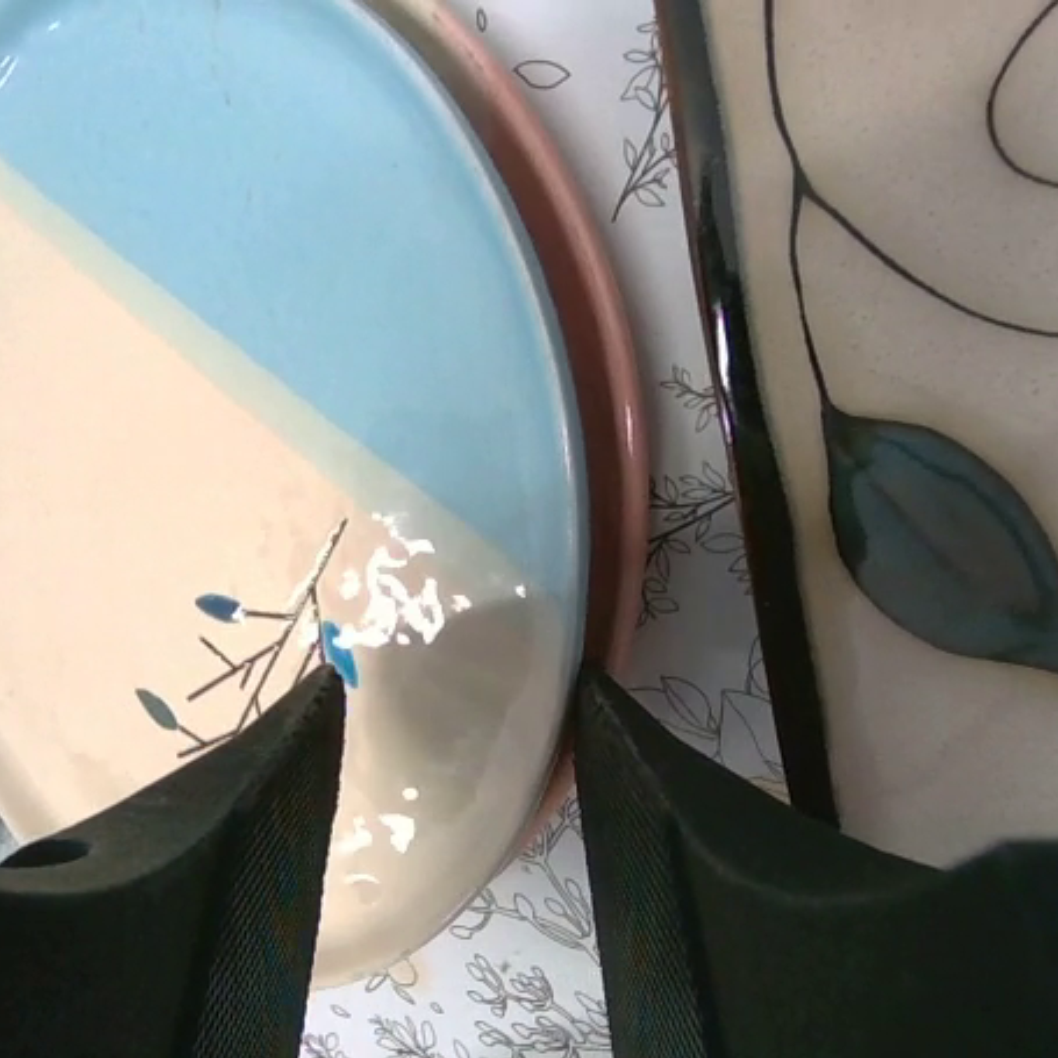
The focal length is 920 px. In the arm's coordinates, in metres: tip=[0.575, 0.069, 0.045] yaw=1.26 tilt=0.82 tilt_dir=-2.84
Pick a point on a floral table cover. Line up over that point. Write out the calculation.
Floral table cover: at (482, 1024)
Where the gripper would land: (491, 666)
Error right in the picture ~ -0.013 m
Error up in the picture ~ -0.093 m
Picture right, in the arm's axes = (cos(yaw), sin(yaw)) = (cos(1.26), sin(1.26)) = (0.306, 0.952)
Picture up, in the arm's axes = (-sin(yaw), cos(yaw)) = (-0.952, 0.306)
Move = error right * picture right + error up * picture up = -0.013 * (0.306, 0.952) + (-0.093) * (-0.952, 0.306) = (0.085, -0.041) m
Goal = tip + move = (0.575, 0.069) + (0.085, -0.041) = (0.660, 0.028) m
Length of the move = sqrt(0.085**2 + (-0.041)**2) = 0.094 m
Already lined up (within 0.02 m)? 0.094 >= 0.02, so no
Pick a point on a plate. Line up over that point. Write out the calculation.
Plate: at (224, 424)
Where the gripper would land: (491, 666)
Error right in the picture ~ -0.063 m
Error up in the picture ~ 0.039 m
Picture right, in the arm's axes = (cos(yaw), sin(yaw)) = (cos(1.26), sin(1.26)) = (0.306, 0.952)
Picture up, in the arm's axes = (-sin(yaw), cos(yaw)) = (-0.952, 0.306)
Move = error right * picture right + error up * picture up = -0.063 * (0.306, 0.952) + 0.039 * (-0.952, 0.306) = (-0.056, -0.048) m
Goal = tip + move = (0.575, 0.069) + (-0.056, -0.048) = (0.519, 0.021) m
Length of the move = sqrt((-0.056)**2 + (-0.048)**2) = 0.074 m
Already lined up (within 0.02 m)? 0.074 >= 0.02, so no
